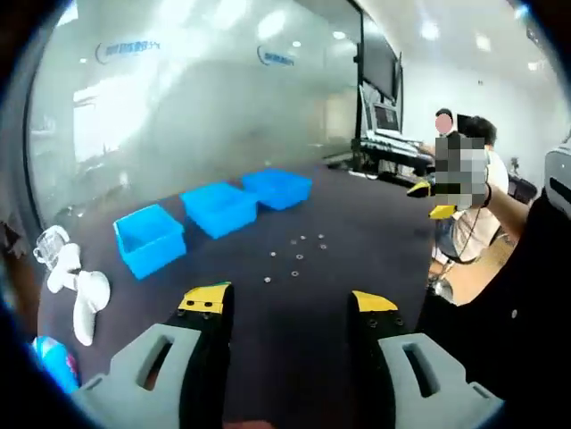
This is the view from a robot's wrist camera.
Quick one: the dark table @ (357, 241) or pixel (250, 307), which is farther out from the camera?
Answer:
the dark table @ (357, 241)
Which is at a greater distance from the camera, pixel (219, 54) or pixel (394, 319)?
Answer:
pixel (219, 54)
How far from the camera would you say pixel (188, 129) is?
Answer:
approx. 530 mm
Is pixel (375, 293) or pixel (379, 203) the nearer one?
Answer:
pixel (375, 293)
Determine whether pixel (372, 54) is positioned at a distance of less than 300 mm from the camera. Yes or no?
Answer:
no
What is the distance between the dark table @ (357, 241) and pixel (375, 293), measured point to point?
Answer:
approx. 123 mm
